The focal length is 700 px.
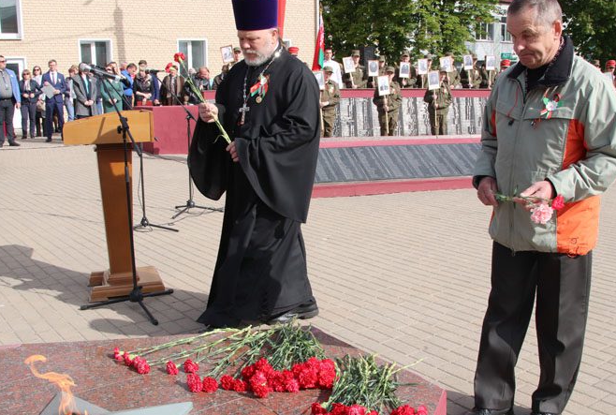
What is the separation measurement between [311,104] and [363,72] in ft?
59.1

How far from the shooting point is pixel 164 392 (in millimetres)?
3171

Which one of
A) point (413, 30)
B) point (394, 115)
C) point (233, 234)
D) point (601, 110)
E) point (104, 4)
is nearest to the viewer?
point (601, 110)

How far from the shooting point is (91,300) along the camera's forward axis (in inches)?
219

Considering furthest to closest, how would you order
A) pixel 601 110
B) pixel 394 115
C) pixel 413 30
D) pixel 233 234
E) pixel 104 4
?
pixel 413 30
pixel 104 4
pixel 394 115
pixel 233 234
pixel 601 110

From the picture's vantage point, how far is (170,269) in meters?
6.65

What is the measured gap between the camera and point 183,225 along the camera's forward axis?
28.4 feet

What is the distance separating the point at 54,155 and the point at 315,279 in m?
11.0

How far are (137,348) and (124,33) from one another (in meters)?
21.0

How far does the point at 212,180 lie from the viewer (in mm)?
4934

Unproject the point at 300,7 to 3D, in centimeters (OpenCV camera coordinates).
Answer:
(-26, -744, 2596)

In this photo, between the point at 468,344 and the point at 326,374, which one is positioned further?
the point at 468,344

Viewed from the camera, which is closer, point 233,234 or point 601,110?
point 601,110

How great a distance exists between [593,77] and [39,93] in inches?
692

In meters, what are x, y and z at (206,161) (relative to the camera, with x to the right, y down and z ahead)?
(-0.72, -0.32, 4.91)

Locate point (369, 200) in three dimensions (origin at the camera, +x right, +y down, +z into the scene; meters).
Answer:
(0.91, -0.10, 10.31)

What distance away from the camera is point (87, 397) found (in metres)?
3.09

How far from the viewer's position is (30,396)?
3.10m

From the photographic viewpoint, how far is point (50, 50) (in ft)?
71.5

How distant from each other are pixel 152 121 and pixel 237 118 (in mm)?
1174

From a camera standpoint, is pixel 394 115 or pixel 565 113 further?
pixel 394 115

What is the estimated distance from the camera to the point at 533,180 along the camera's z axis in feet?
10.7

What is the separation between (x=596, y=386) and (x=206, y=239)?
4802mm
